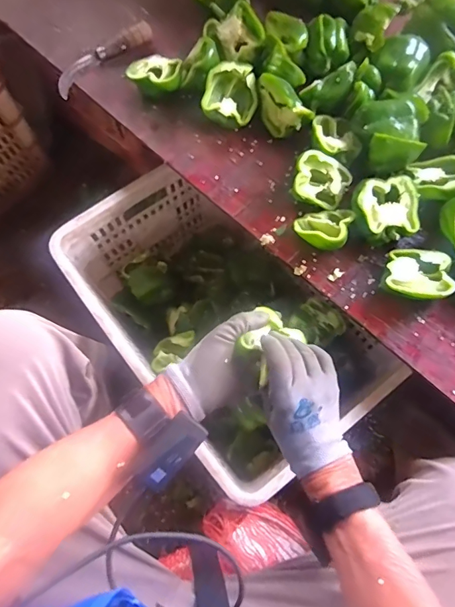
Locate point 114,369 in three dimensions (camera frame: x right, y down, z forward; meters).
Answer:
(-0.224, 0.131, 0.845)

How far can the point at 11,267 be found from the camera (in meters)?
1.11

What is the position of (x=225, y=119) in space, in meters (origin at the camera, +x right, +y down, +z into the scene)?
(-0.002, -0.287, 0.667)

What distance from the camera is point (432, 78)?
660 mm

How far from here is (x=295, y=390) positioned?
416 millimetres

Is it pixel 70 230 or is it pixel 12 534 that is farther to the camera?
pixel 70 230

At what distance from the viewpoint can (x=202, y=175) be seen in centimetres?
66.1

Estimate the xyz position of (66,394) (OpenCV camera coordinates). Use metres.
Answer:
(-0.189, 0.107, 0.504)

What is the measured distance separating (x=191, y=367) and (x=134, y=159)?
0.71 meters

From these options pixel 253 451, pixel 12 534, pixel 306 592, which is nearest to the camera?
pixel 12 534

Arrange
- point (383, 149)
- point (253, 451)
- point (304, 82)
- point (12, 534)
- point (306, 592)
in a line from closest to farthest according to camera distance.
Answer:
point (12, 534), point (306, 592), point (383, 149), point (304, 82), point (253, 451)

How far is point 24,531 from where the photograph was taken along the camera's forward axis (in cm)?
34.7

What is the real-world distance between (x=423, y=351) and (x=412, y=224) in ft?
0.57

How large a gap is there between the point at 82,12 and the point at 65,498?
0.84 m

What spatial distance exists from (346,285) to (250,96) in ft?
1.15

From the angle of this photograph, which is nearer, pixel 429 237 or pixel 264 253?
pixel 429 237

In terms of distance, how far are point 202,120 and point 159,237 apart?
30.2 centimetres

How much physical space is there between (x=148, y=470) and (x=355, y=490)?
0.20m

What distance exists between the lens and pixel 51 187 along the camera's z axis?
45.61 inches

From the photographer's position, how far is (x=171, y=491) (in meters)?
0.86

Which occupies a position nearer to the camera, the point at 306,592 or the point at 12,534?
the point at 12,534

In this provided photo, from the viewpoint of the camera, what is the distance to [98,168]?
1.13 metres

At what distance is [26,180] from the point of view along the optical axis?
3.708 feet
